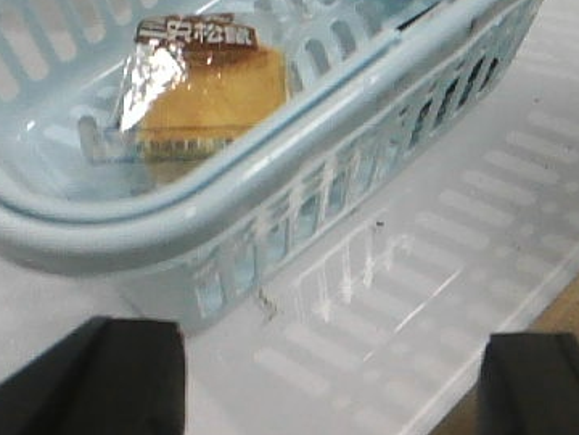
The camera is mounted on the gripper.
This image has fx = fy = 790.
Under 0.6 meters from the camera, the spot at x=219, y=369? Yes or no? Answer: Yes.
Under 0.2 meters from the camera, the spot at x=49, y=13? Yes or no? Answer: No.
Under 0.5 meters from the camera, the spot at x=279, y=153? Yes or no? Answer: Yes.
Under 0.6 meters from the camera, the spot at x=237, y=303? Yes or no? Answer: Yes.
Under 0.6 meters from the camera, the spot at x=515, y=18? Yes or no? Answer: Yes.
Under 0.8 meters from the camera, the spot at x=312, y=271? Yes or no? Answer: Yes.
